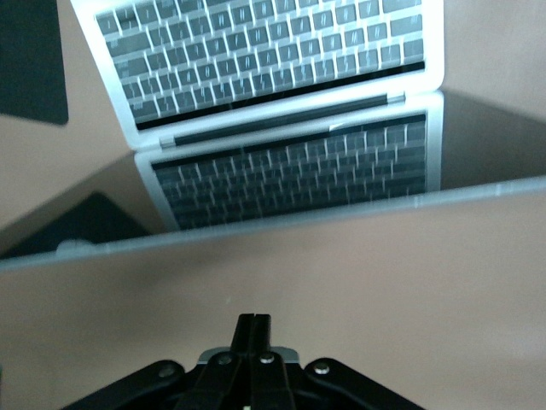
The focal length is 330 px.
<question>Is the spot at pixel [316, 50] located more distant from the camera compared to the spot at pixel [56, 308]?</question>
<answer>Nope</answer>
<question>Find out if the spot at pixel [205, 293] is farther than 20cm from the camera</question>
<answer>Yep</answer>
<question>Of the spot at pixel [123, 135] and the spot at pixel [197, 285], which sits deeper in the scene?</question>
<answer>spot at pixel [197, 285]</answer>
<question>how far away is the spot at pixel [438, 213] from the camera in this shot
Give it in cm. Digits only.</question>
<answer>33.8</answer>
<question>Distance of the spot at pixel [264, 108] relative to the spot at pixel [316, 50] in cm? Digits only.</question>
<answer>6.7</answer>
